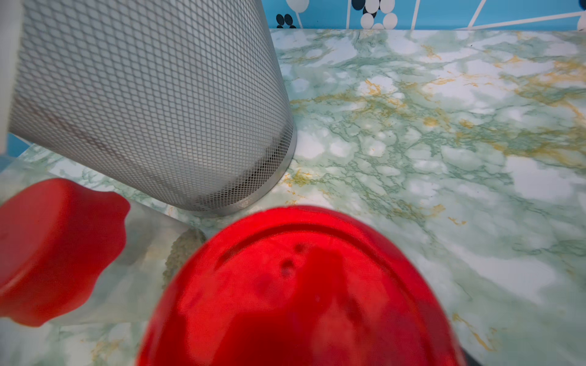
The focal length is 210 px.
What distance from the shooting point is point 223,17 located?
0.112 metres

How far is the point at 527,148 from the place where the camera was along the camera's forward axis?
200 mm

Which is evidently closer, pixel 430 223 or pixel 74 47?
pixel 74 47

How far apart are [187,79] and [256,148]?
0.277ft

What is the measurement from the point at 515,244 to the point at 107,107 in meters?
0.290

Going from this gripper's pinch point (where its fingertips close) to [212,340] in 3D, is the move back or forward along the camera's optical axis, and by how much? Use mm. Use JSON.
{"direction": "back", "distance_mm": 37}

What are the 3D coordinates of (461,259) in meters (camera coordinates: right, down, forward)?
(0.129, 0.062, 0.167)

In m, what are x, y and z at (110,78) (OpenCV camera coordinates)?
(-0.091, -0.044, 0.095)

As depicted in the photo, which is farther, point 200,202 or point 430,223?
point 200,202

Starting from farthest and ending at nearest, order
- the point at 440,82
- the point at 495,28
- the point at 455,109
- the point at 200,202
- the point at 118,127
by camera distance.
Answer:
the point at 495,28, the point at 440,82, the point at 455,109, the point at 200,202, the point at 118,127

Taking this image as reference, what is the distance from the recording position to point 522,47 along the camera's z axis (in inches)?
10.44

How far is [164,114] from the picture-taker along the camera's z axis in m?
0.121

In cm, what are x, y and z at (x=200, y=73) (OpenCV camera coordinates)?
(-6.0, -5.7, 11.9)

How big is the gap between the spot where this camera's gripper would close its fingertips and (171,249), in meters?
0.106

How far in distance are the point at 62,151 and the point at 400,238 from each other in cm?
25.0

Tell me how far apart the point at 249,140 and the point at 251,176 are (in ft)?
0.161

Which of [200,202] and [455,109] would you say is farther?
[455,109]

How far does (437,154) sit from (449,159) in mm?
12

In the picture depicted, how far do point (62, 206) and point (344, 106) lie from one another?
0.885 ft

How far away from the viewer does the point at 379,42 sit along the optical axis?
332 mm

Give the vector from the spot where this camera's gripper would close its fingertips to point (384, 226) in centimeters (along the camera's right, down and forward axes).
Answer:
(7.5, -0.9, 9.7)

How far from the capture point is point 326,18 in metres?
0.411

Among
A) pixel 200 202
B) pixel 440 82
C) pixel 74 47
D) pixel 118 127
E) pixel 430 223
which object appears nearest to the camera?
pixel 74 47

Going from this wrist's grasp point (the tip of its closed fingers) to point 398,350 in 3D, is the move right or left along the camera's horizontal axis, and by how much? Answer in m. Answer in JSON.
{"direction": "right", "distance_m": 0.026}

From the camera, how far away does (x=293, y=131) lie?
0.248 meters

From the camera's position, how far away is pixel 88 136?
0.113m

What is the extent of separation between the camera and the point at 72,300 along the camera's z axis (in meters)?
0.103
